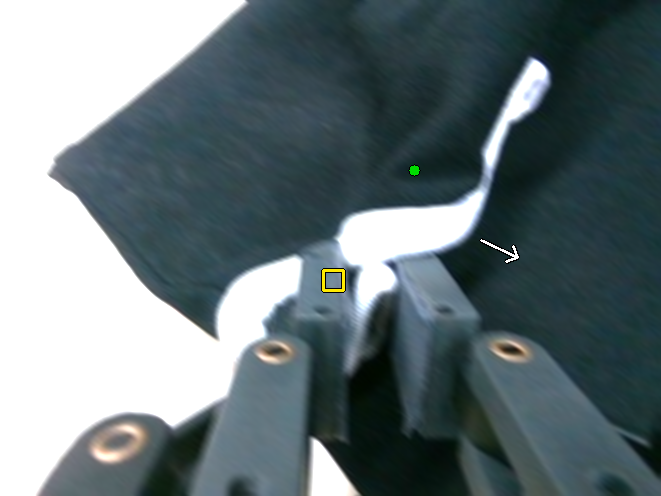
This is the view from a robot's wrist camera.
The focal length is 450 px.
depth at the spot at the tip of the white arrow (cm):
12.1
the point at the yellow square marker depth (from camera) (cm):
8.5
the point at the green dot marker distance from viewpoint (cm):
10.5
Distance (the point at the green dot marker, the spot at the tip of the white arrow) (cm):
4.0
